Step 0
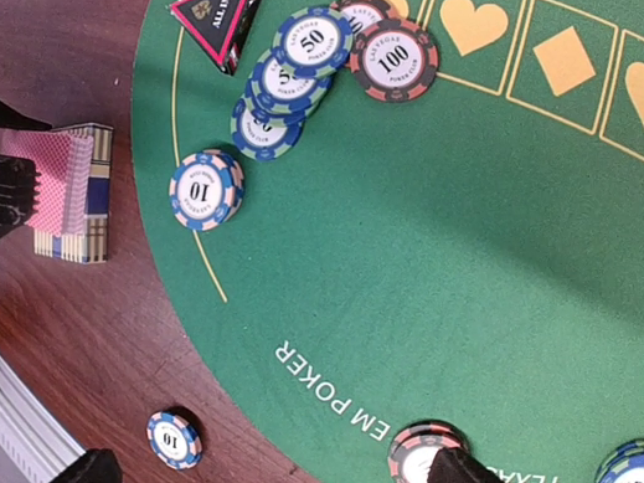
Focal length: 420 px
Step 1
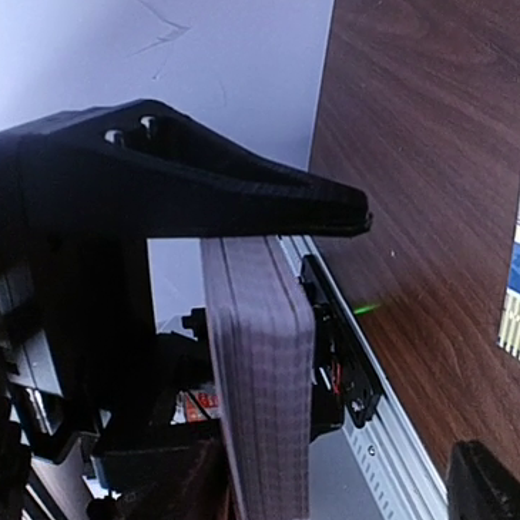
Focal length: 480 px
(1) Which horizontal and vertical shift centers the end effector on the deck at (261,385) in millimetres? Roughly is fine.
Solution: To line the gripper up with the deck at (261,385), it should move 13 millimeters to the left and 28 millimeters up.
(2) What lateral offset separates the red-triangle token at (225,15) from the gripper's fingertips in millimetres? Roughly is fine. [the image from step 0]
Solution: To be in line with the red-triangle token at (225,15), the fingertips should slide 25 millimeters to the left.
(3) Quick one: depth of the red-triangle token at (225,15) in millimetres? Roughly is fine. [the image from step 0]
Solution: The camera is separated from the red-triangle token at (225,15) by 200 millimeters.
